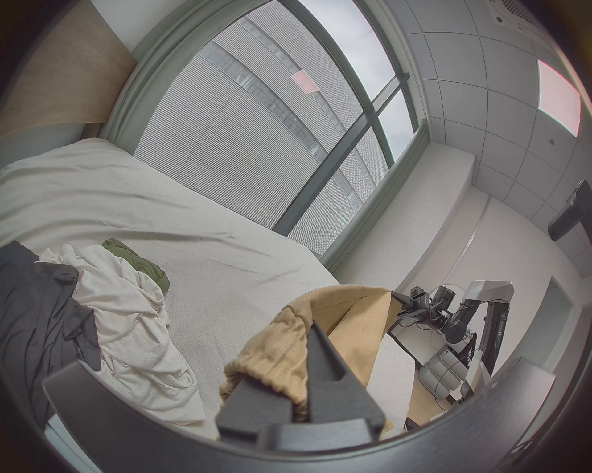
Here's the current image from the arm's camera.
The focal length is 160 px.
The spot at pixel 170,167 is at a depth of 0.861 meters.
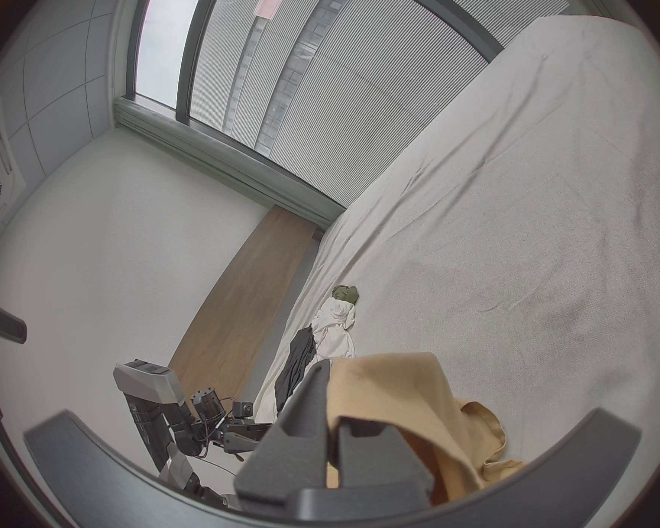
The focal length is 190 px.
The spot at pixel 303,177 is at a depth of 1.391 meters.
